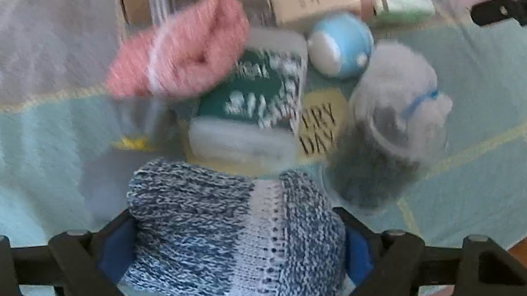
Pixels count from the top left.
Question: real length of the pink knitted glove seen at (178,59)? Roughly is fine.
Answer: Approximately 89 millimetres

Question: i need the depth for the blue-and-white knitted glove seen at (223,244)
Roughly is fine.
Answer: Approximately 118 millimetres

